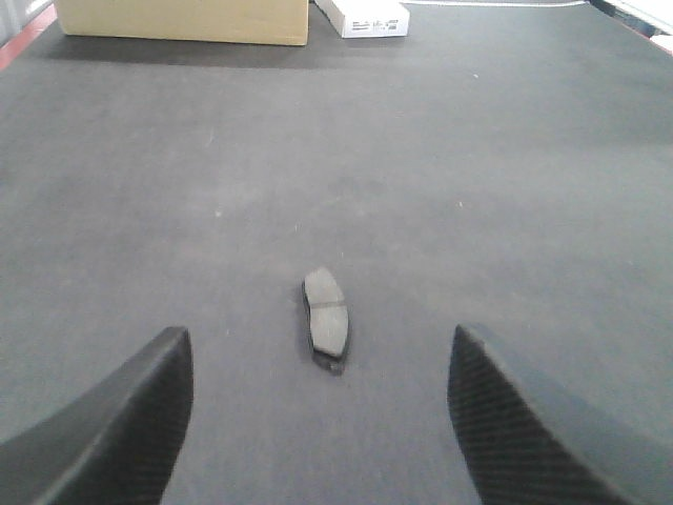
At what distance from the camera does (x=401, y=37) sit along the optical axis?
1079 mm

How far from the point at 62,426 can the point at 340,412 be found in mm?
325

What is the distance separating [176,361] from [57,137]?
2.198 ft

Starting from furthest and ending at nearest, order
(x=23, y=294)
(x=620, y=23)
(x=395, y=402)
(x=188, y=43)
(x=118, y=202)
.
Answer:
(x=620, y=23) > (x=188, y=43) > (x=118, y=202) > (x=23, y=294) > (x=395, y=402)

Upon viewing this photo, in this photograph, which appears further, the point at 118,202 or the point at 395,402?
the point at 118,202

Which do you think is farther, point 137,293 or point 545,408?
point 137,293

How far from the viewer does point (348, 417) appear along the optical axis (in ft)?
1.241

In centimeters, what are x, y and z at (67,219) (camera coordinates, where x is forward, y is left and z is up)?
(54.2, 26.7, 1.1)

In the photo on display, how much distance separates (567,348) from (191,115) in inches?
22.29

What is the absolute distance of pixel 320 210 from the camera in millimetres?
578

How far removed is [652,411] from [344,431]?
0.234m

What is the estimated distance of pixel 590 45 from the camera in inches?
42.88

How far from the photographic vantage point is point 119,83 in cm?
82.0

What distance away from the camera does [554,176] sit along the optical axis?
2.181ft

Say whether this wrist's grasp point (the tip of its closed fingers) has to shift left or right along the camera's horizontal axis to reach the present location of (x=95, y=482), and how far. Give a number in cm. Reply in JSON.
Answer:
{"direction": "left", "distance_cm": 3.1}

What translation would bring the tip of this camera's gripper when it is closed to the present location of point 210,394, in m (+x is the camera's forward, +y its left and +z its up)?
(0.267, 0.085, -0.092)

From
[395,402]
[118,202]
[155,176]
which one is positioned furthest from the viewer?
[155,176]

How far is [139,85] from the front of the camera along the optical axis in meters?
0.816

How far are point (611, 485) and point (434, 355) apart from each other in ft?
1.234

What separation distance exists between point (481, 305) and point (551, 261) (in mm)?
109

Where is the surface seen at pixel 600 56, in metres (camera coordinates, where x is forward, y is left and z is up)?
(1.043, -0.548, 0.345)

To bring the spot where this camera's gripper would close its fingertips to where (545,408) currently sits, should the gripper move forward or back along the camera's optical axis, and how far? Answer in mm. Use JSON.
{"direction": "back", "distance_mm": 38}

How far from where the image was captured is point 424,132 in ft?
2.436

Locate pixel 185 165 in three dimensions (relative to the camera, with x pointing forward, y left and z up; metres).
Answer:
(0.637, 0.171, 0.078)

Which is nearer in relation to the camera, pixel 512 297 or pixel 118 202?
pixel 512 297

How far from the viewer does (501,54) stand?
3.370ft

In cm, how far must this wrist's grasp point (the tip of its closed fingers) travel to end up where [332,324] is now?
31.3
